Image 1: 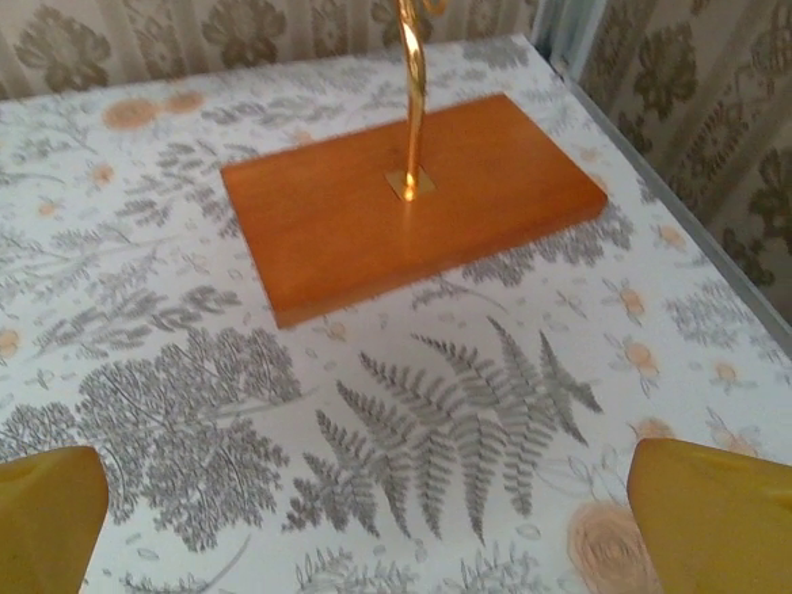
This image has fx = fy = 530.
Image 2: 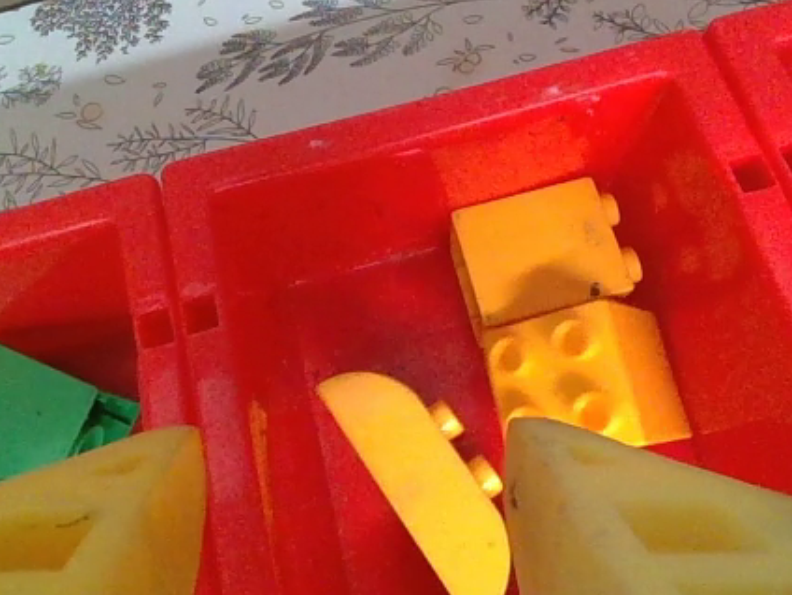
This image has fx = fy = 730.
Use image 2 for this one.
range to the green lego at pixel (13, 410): 18.7cm.
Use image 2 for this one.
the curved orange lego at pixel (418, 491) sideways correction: Right: 1.6cm.
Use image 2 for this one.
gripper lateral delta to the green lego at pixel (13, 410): Left: 8.7cm.
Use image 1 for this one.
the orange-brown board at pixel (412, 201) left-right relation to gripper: Right.
